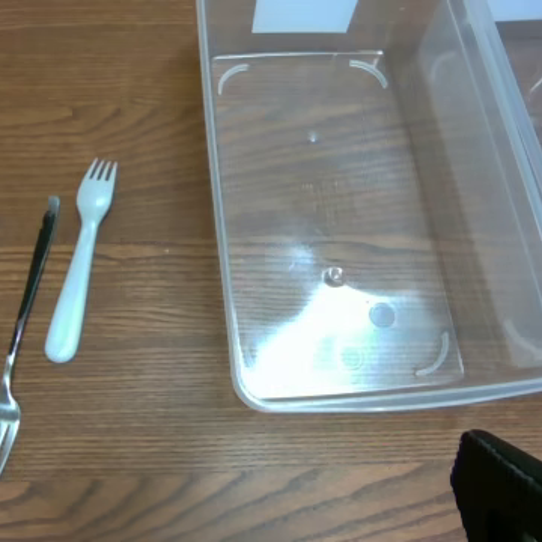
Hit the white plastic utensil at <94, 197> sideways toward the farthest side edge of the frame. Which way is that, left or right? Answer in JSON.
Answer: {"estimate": "right"}
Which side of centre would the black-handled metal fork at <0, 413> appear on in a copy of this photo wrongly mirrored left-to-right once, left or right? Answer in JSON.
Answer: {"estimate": "right"}
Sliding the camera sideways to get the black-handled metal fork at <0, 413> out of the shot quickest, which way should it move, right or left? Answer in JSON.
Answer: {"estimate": "right"}
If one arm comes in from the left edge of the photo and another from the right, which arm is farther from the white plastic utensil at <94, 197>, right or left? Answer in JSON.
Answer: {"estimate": "right"}
